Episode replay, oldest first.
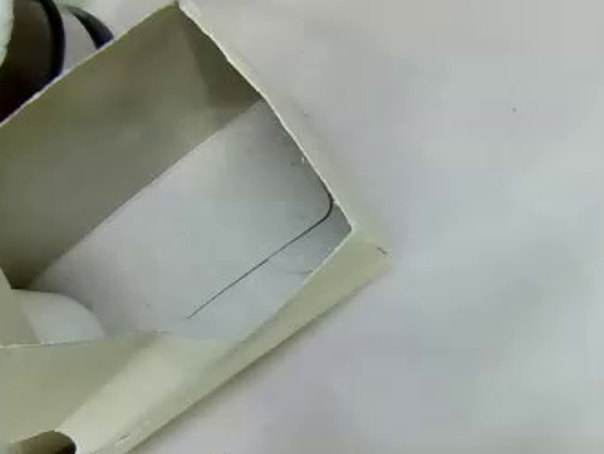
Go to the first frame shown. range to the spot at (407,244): 9.5 inches.
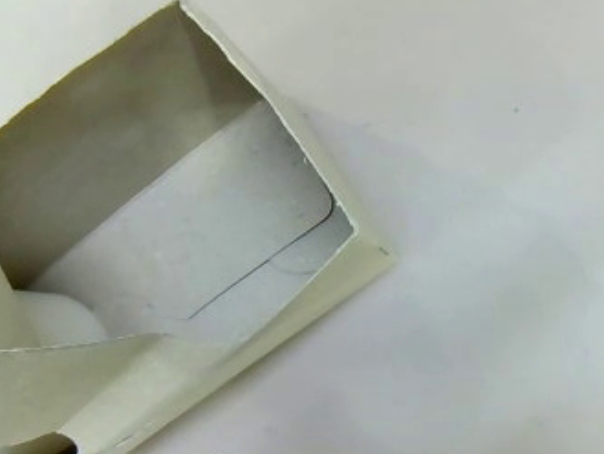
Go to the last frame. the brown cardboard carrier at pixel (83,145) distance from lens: 8.8 inches.
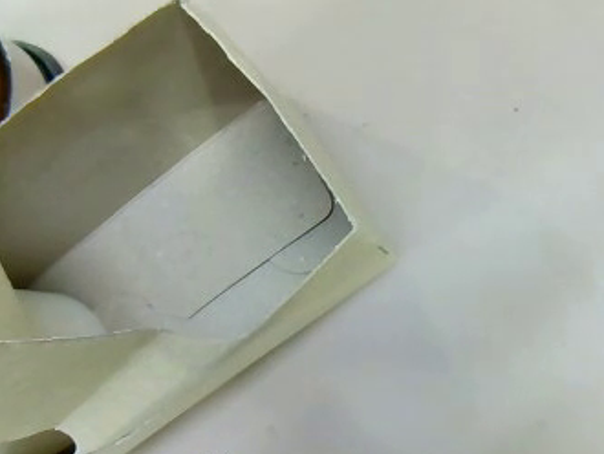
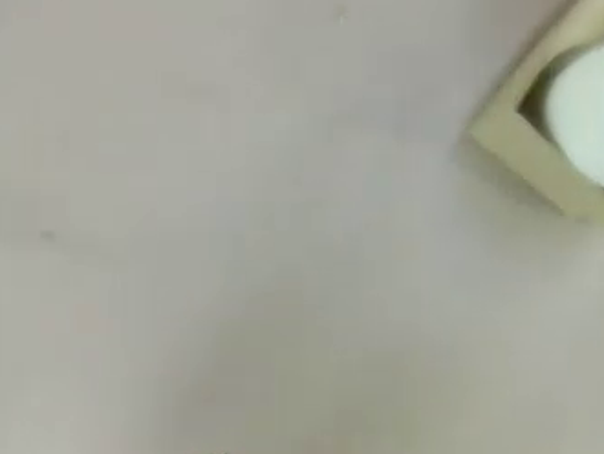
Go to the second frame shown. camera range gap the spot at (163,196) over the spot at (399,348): 1.5 inches.
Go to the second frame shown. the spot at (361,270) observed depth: 8.7 inches.
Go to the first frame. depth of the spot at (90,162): 9.1 inches.
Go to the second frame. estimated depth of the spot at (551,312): 8.7 inches.
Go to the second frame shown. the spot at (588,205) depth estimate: 8.8 inches.
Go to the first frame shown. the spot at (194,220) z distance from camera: 10.5 inches.
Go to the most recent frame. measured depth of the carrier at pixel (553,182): 14.6 inches.
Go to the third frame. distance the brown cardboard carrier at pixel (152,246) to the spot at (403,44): 5.1 inches.
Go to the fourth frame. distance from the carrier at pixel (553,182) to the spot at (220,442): 10.0 inches.
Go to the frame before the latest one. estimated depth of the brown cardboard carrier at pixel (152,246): 10.6 inches.
